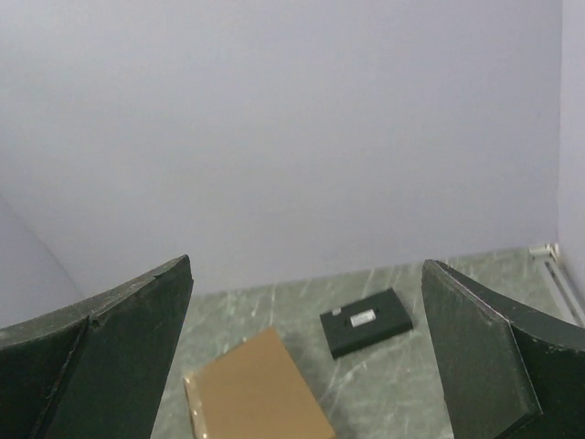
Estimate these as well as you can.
What is the true 3D distance from point (312, 69) to point (441, 116)? -> 24 centimeters
Is the gap between the camera and point (441, 116) smaller than 100 centimeters? -> yes
If you measured straight from point (87, 310) to point (105, 130) with a ruler, what would you get? -> 83 centimeters
Is distance camera to point (398, 47) smaller than 30 centimeters? -> no
distance point (202, 249) and point (420, 173) -> 53 centimeters
Which is closer to the camera if you compare point (87, 310) and point (202, 249)? -> point (87, 310)
From the camera, how far is point (105, 130)? -> 83 centimeters
